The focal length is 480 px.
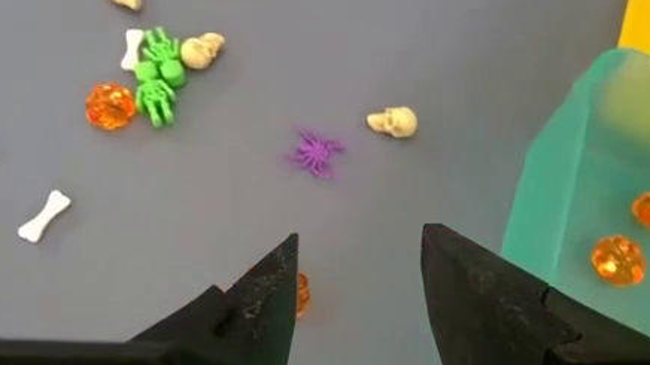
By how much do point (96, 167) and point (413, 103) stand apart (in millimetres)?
168

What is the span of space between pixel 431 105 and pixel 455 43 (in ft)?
0.154

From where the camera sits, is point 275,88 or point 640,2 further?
point 640,2

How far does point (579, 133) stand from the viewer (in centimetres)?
19.9

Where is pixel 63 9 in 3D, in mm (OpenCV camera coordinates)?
(-146, -97, 258)

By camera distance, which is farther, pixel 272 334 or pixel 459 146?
pixel 459 146

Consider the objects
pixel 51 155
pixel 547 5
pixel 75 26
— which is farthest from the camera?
pixel 547 5

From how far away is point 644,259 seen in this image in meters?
0.245

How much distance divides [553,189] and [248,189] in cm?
13.6

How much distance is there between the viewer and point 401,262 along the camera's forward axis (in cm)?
23.4

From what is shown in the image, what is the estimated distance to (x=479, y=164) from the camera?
259 millimetres

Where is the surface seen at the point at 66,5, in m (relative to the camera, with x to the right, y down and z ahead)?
(-0.145, -0.100, 0.259)

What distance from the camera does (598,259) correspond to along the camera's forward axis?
0.793 feet

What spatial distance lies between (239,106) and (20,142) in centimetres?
10.9

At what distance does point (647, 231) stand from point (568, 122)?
0.089 meters

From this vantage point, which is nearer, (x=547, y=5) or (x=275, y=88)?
(x=275, y=88)

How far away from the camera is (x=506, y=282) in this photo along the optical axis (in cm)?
7.6

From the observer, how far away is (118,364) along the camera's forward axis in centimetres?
3.5

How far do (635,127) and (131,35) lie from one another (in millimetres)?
266

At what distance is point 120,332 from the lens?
0.205 metres

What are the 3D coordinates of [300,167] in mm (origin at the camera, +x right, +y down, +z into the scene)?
(-13, -8, 244)

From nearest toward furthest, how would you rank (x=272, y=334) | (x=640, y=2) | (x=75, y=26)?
(x=272, y=334), (x=75, y=26), (x=640, y=2)

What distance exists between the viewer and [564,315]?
6.6cm
